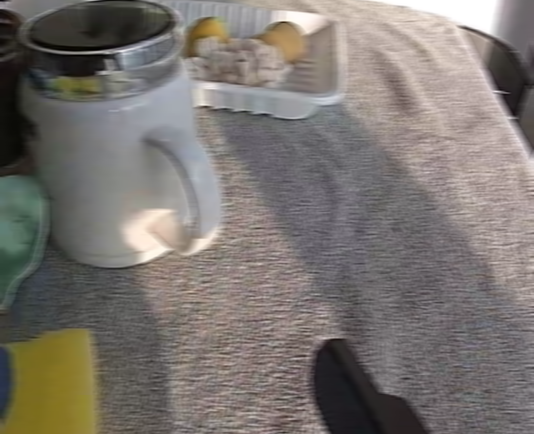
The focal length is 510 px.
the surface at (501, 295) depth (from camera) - 27 cm
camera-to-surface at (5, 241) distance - 21 cm
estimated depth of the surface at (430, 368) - 23 cm
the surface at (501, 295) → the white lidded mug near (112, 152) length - 22 cm
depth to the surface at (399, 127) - 40 cm
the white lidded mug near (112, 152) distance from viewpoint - 21 cm
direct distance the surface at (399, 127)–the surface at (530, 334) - 20 cm
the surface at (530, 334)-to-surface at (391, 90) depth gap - 20 cm
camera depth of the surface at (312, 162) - 35 cm
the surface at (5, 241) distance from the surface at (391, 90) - 36 cm
